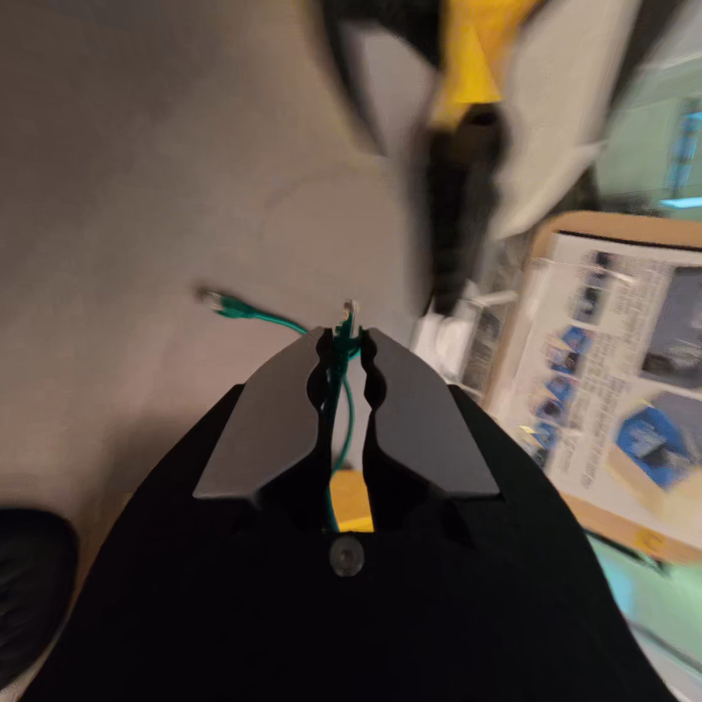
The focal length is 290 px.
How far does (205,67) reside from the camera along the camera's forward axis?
199mm

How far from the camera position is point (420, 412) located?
0.084 metres

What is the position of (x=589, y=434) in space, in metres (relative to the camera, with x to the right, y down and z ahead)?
(0.263, 0.092, 0.325)

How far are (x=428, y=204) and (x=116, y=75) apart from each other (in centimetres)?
20.4

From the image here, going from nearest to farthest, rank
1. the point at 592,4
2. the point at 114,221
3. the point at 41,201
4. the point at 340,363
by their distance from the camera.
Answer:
the point at 592,4
the point at 340,363
the point at 41,201
the point at 114,221

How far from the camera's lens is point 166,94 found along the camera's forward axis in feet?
0.618

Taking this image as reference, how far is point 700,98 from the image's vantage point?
2.625m

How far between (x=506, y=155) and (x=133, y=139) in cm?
21.5

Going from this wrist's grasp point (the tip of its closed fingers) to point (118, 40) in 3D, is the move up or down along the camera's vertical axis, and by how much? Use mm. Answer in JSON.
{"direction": "up", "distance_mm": 171}

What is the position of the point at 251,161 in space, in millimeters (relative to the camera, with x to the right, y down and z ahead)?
(-79, -150, 233)

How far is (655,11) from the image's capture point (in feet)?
0.229

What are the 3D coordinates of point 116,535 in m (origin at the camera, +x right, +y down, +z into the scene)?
(-0.045, 0.036, 0.057)

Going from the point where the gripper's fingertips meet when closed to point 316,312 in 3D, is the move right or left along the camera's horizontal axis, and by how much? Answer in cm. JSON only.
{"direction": "left", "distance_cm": 3.5}

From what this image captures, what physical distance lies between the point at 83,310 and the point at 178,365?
0.220 feet

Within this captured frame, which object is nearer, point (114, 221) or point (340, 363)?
point (340, 363)

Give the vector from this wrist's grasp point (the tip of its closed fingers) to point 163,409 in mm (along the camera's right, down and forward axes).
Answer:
(-145, 52, 86)

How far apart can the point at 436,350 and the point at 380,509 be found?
0.294 meters

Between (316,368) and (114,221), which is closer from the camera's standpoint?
(316,368)

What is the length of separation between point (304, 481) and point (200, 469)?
0.024m

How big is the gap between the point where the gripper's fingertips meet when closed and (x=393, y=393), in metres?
0.059

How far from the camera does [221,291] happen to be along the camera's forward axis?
24.0cm

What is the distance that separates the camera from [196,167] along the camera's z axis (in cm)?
20.9

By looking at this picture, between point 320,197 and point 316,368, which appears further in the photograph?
point 320,197

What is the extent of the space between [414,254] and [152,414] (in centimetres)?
34.9

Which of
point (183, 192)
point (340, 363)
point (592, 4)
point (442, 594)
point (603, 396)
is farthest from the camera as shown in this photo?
point (603, 396)

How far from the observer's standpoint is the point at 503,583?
0.153ft

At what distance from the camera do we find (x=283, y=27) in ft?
0.745
